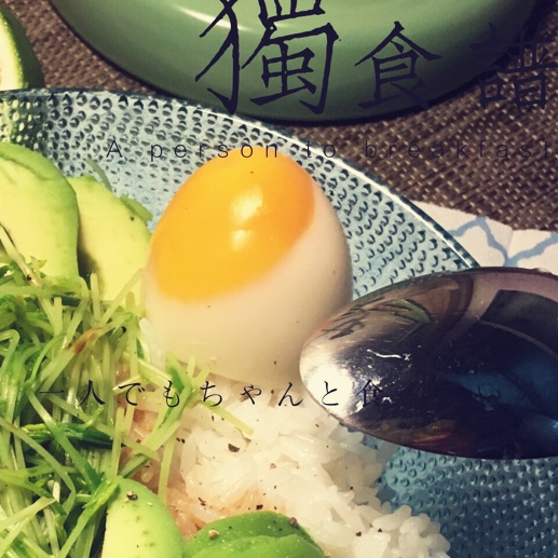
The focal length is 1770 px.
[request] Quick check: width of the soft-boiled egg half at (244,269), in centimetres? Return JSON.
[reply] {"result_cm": 4.3}
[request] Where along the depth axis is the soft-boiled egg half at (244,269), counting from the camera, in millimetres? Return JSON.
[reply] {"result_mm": 364}
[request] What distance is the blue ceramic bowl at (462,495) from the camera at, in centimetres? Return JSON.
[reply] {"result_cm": 37.6}
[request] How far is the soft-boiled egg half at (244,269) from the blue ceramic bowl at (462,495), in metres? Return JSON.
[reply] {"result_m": 0.068}
